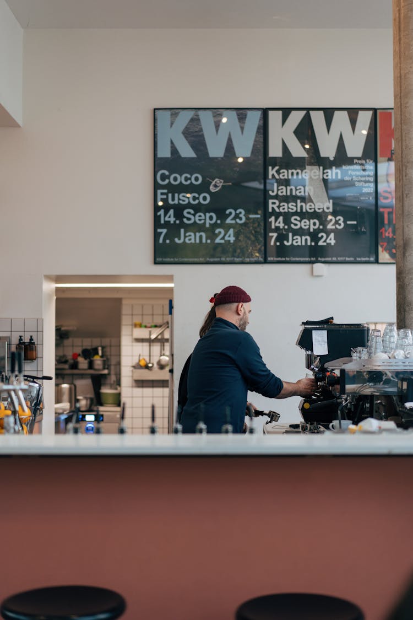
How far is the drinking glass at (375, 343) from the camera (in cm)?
344.9
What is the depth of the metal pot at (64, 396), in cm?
847.7
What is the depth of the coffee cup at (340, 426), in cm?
316.8
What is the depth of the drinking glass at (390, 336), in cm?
347.1
